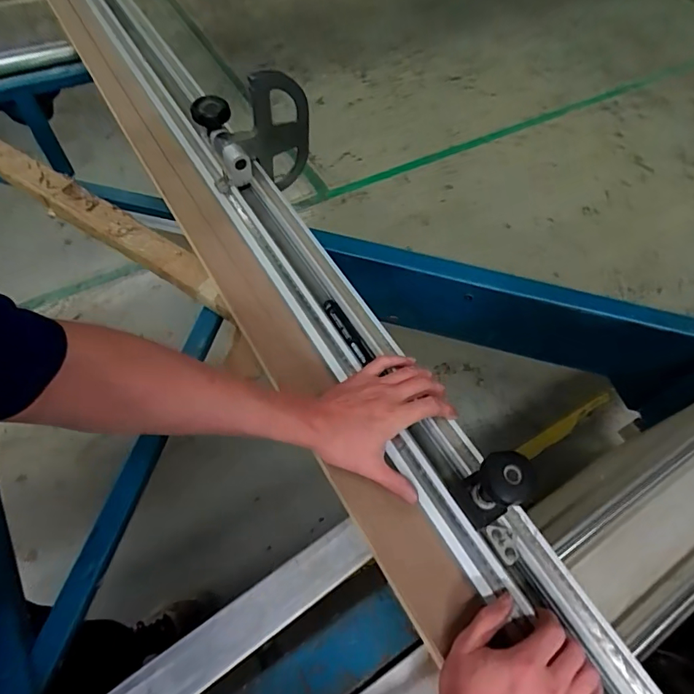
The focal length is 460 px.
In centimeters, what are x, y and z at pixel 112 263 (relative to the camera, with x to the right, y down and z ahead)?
(-99.1, -35.2, 194.8)

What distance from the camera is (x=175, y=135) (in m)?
0.80

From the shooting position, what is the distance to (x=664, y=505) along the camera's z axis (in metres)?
0.67

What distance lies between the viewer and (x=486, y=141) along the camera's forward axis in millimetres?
2385

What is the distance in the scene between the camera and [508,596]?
1.400 ft

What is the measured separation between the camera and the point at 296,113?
709mm

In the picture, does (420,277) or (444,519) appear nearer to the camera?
(444,519)

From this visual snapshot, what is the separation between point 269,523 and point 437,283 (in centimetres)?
82.6

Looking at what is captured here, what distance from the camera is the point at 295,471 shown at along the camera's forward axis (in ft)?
4.52

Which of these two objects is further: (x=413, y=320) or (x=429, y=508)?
(x=413, y=320)

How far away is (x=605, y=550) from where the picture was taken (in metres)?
0.64

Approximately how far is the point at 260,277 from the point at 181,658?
1.521 ft

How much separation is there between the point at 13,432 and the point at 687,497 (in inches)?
66.71

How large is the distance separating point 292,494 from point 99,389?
107.3 centimetres

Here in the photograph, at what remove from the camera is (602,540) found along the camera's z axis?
25.20 inches

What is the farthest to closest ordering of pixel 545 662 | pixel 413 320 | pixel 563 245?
pixel 563 245
pixel 413 320
pixel 545 662

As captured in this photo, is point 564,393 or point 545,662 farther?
point 564,393

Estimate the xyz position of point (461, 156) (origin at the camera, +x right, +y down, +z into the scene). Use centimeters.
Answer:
(57.5, -95.7, 231.0)

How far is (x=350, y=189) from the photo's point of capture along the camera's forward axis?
2.16 m

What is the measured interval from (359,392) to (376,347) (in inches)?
3.16

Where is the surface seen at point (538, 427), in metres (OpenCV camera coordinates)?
(0.669, 0.279, 1.604)

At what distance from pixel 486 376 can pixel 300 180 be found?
1.17 meters

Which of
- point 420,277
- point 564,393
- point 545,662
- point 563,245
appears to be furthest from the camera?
point 563,245
